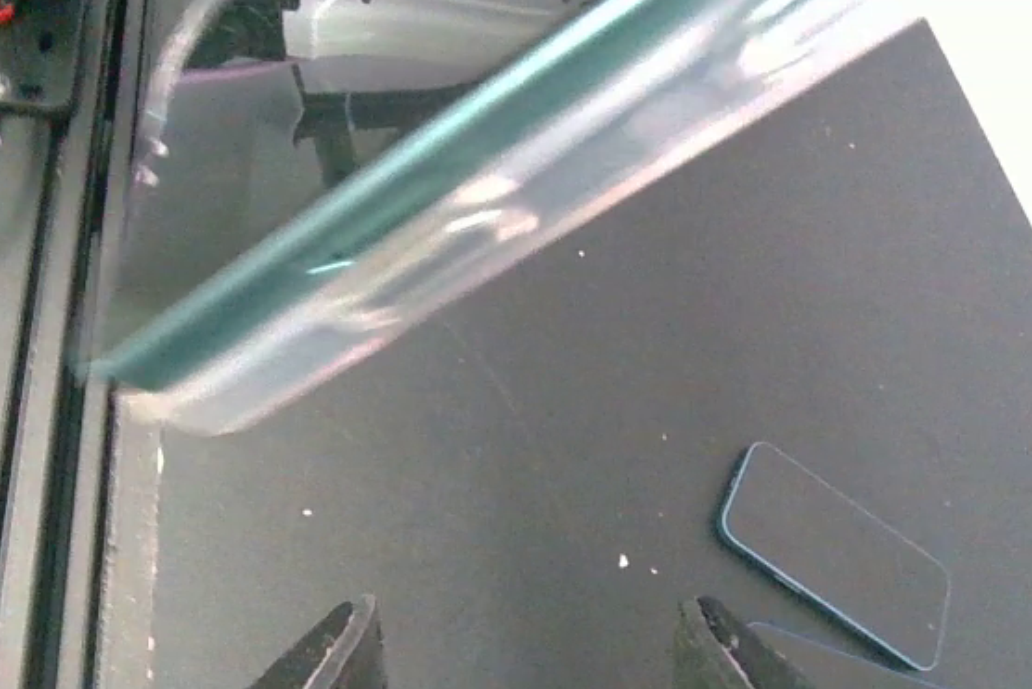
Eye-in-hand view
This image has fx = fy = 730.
Input: Estimate the distance from the camera to the phone at (810, 537). Give it in m. Just the number.
Output: 0.414
Input: What does the phone at (810, 537) measure lengthwise, in m? Just the number.
Output: 0.150
